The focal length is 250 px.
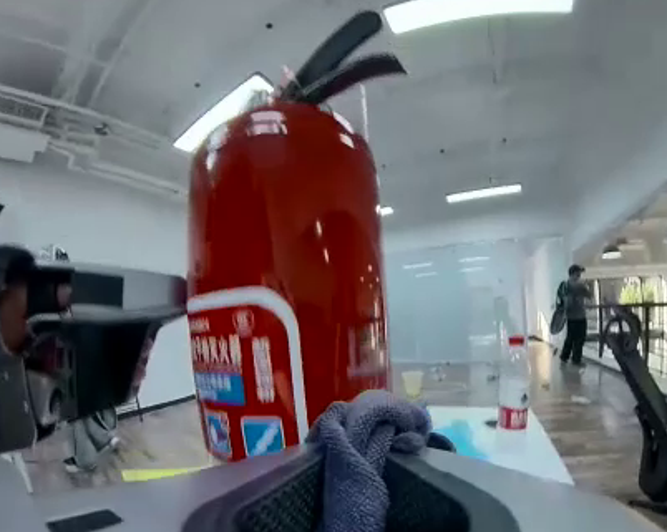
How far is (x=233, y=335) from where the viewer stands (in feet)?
0.355

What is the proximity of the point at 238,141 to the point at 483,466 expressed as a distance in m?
0.178

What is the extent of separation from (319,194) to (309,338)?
68 millimetres

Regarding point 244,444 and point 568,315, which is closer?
point 244,444

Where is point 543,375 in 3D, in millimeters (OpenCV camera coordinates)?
(2940, 1406, 2581)

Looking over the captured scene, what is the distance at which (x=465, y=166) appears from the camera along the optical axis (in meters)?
4.194

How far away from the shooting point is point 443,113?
10.437ft

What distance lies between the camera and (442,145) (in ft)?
12.509

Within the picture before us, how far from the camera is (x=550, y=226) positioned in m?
3.907

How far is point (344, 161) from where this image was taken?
132 millimetres

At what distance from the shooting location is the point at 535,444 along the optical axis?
31.7cm

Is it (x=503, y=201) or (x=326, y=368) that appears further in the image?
(x=503, y=201)

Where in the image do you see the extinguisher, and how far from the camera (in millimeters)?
(287, 270), 114 millimeters

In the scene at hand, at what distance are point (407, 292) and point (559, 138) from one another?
3.904 metres

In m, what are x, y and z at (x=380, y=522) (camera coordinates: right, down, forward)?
(0.016, 0.095, 0.062)

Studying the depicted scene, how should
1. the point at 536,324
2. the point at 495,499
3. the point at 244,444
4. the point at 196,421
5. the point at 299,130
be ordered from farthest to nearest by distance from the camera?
1. the point at 536,324
2. the point at 196,421
3. the point at 299,130
4. the point at 244,444
5. the point at 495,499

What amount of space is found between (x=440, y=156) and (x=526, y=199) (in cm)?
202.1

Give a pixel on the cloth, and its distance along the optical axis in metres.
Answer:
(357,483), 0.070 metres

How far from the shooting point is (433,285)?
4.809 m
